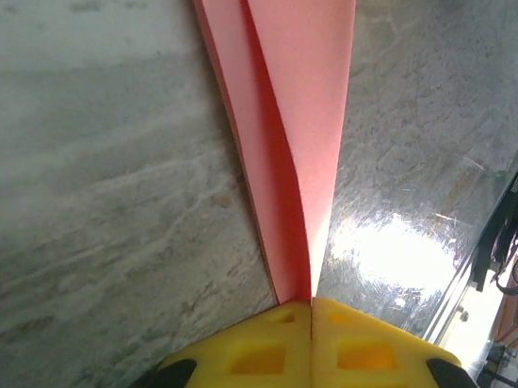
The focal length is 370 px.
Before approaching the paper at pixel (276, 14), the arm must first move 0 inches to the left and 3 inches up.
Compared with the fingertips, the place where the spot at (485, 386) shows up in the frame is lower.
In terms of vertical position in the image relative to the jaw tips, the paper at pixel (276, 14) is further up.
